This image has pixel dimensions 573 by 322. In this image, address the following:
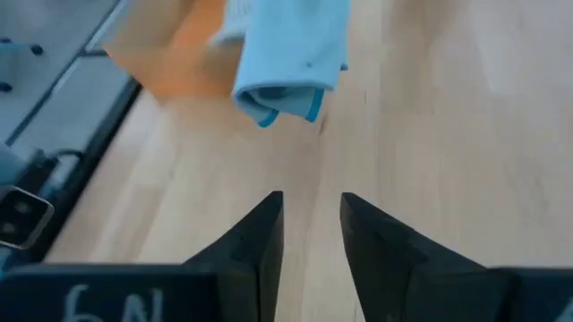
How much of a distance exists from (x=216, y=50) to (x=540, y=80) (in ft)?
0.96

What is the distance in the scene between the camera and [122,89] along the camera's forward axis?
360 millimetres

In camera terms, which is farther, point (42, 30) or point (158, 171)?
point (42, 30)

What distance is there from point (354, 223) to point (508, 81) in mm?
268

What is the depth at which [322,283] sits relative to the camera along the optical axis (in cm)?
19.9

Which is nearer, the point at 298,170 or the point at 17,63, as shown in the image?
the point at 298,170

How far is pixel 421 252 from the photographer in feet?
0.21

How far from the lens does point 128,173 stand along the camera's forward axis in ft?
0.95

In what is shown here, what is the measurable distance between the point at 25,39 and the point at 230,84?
2.83 meters

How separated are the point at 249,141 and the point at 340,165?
92 mm

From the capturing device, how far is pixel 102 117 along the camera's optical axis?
339 mm

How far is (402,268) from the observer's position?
6.0 centimetres

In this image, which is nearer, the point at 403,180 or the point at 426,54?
the point at 403,180

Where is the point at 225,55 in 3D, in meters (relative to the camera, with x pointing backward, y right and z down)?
(-0.270, -0.058, -0.100)

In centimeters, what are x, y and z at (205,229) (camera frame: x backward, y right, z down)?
(-23.9, -6.7, 5.6)

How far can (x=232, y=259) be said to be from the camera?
6.0 cm

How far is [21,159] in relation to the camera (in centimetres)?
25.8

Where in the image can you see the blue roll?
(288,54)
